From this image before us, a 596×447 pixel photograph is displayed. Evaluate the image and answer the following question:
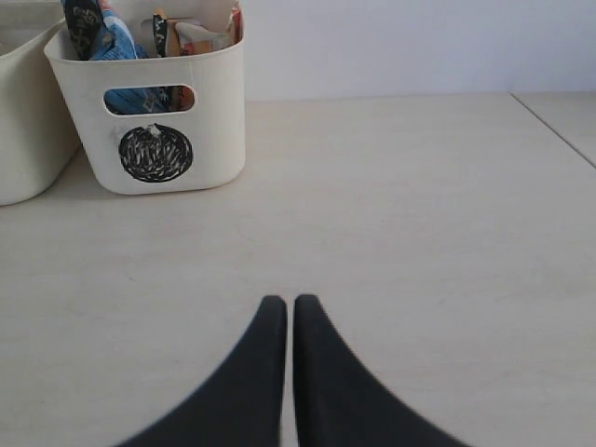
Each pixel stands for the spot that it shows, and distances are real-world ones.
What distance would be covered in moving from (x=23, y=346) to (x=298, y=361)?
30.1 centimetres

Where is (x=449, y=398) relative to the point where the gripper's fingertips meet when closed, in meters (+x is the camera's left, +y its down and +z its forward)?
(-0.095, 0.088, 0.166)

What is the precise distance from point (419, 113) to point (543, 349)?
387 millimetres

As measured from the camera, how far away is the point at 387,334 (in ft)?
1.07

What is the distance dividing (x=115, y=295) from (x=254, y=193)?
0.17 metres

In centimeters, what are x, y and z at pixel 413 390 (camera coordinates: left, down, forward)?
(-7.3, 11.7, 29.1)

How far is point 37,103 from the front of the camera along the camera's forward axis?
0.44m

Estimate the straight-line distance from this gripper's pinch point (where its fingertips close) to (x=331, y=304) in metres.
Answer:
0.23

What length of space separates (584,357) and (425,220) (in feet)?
0.55

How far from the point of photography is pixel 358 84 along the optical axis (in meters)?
0.66

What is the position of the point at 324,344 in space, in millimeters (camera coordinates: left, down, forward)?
(-5, 27, 90)

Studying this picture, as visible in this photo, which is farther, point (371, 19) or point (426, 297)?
point (371, 19)

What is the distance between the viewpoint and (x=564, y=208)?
446 mm

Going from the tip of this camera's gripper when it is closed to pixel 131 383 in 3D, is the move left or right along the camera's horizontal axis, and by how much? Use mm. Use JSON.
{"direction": "left", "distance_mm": 105}

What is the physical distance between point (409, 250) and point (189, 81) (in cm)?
23.9

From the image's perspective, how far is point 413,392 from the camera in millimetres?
289

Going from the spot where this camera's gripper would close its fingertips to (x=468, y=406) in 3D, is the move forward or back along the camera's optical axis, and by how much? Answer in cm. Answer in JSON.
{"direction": "forward", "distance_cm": 16.1}

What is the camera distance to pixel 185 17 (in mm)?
591

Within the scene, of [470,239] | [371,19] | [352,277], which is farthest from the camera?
[371,19]

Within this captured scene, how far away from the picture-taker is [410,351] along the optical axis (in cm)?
31.4

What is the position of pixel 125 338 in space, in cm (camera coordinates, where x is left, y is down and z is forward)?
(12.1, 9.4, 32.6)

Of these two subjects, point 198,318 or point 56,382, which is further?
point 198,318

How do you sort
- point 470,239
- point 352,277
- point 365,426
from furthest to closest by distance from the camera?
point 470,239 > point 352,277 > point 365,426

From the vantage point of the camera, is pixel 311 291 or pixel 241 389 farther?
pixel 311 291

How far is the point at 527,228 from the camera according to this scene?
1.382ft

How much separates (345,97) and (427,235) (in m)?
0.32

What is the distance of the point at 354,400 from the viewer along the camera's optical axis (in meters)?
0.07
